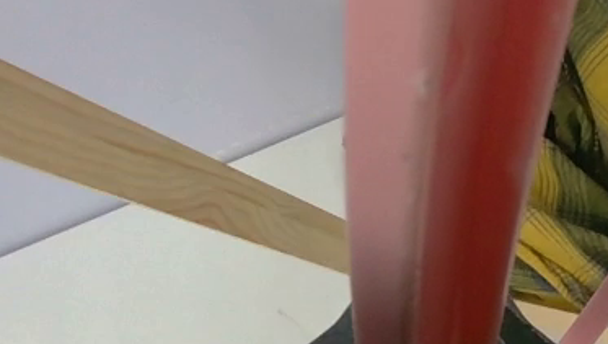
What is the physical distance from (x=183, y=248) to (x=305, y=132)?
0.152 metres

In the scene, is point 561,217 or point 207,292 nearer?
point 561,217

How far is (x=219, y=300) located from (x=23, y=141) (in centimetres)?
42.4

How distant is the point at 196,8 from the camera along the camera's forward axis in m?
0.475

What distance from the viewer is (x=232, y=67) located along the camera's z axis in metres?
0.533

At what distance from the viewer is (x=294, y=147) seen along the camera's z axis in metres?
0.615

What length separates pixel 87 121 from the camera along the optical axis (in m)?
0.216

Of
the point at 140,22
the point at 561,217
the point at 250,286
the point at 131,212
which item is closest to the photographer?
the point at 561,217

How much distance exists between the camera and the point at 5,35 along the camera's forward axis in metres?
0.490

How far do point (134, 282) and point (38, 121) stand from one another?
488mm

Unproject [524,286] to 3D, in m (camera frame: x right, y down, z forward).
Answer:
(0.130, 0.068, 0.400)

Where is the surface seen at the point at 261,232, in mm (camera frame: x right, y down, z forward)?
(-15, 24, 282)

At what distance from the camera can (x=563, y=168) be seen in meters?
0.336

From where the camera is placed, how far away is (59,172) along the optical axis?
0.214 metres

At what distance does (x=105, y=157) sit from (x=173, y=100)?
0.349 metres

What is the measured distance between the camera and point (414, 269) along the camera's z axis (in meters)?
0.065

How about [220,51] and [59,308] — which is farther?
[59,308]

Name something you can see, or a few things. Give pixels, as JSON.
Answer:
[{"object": "pink bar", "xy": [455, 131]}]
